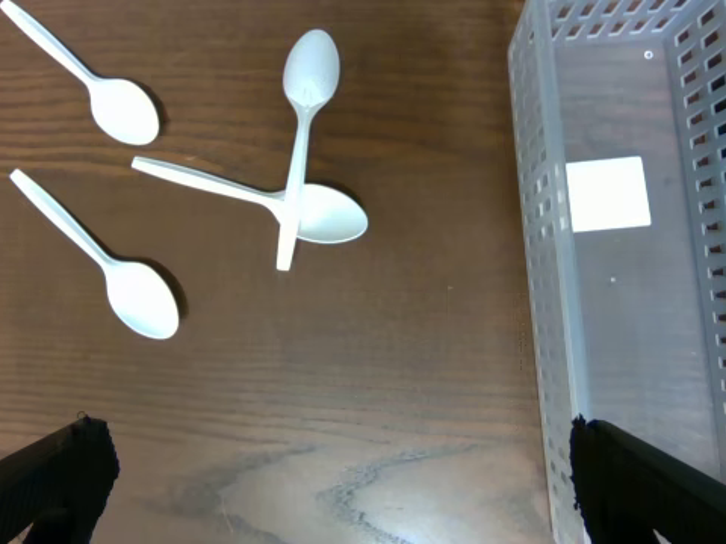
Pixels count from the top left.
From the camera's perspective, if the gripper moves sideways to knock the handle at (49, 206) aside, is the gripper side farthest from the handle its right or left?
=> right
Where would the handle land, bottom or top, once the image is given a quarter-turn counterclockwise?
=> bottom
